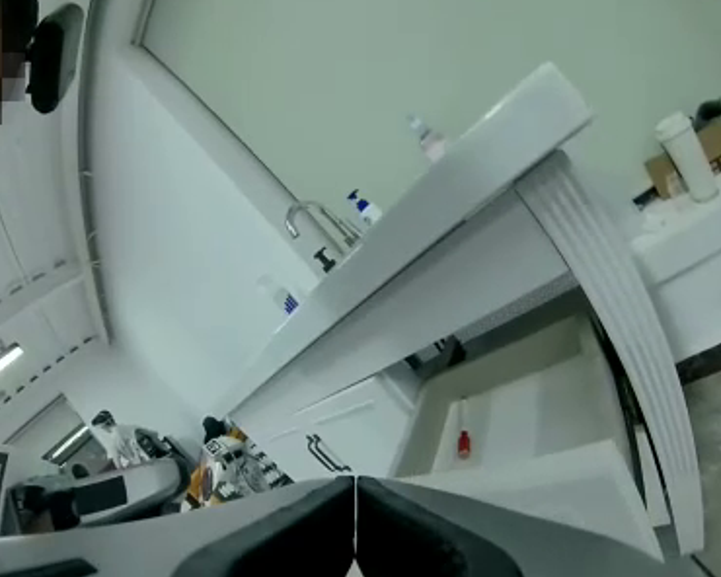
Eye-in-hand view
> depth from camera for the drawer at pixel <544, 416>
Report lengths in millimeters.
287 millimeters
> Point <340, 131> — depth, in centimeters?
97.1 centimeters
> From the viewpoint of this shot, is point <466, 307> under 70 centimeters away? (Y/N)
Y
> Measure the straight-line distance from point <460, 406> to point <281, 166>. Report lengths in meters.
1.096 meters
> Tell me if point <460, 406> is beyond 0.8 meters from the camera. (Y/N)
N
